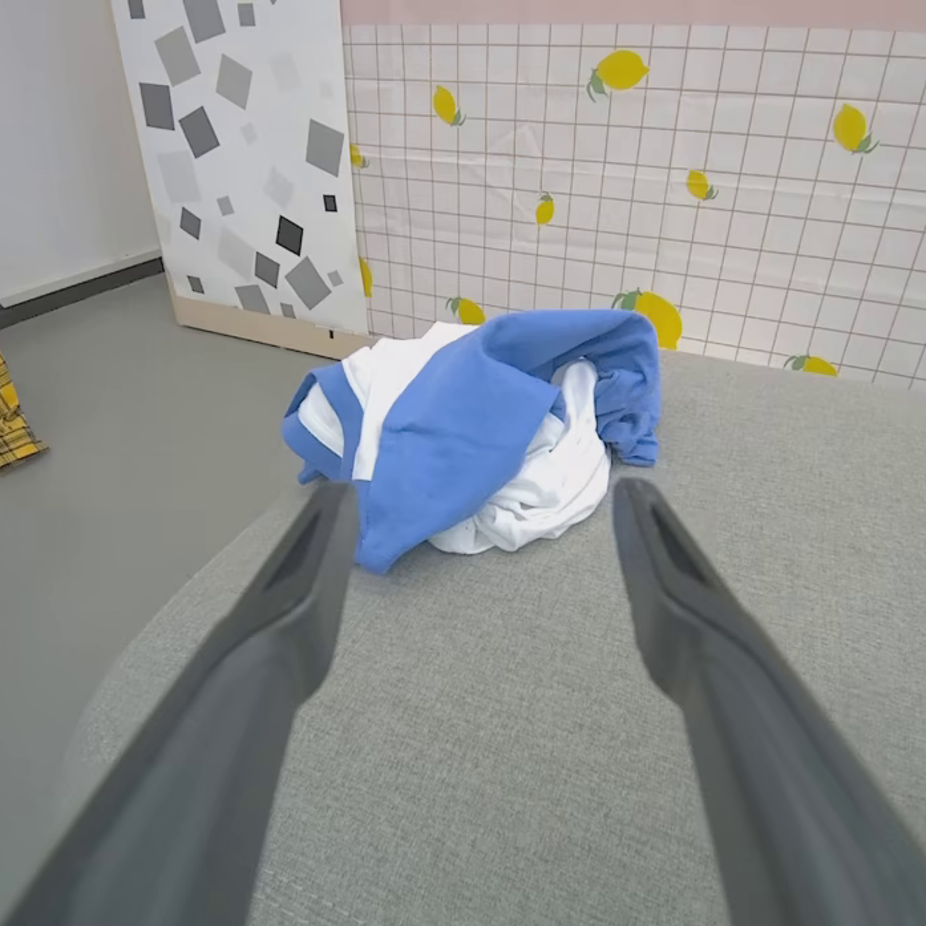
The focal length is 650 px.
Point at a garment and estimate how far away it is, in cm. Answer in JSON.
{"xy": [440, 400], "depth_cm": 31.7}
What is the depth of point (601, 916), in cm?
21.4
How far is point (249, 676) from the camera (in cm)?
7.5
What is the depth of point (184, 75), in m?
1.208
